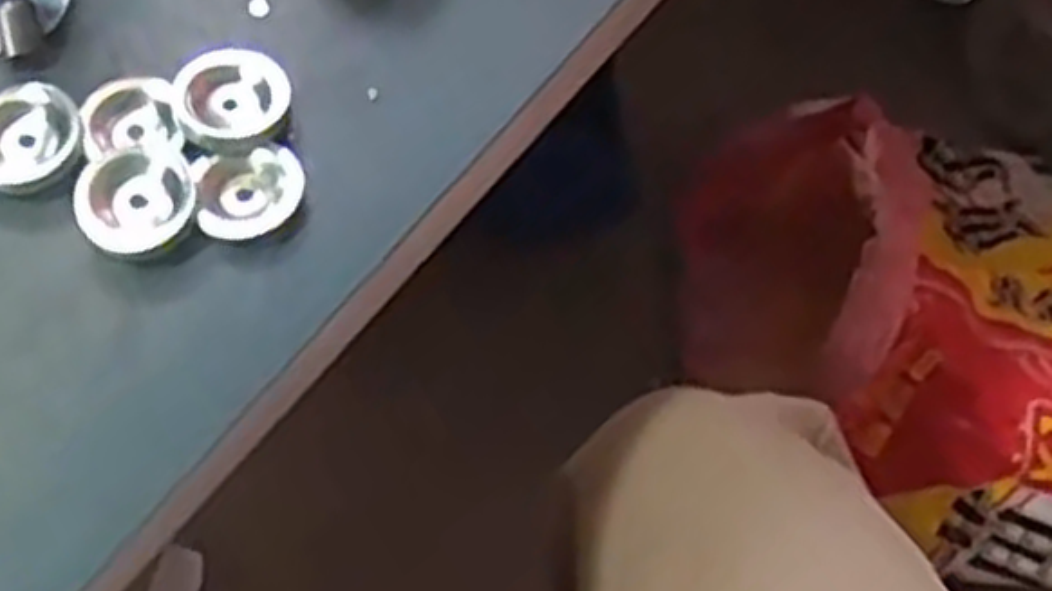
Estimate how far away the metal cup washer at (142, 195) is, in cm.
38.4
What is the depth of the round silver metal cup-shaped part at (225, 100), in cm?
40.4
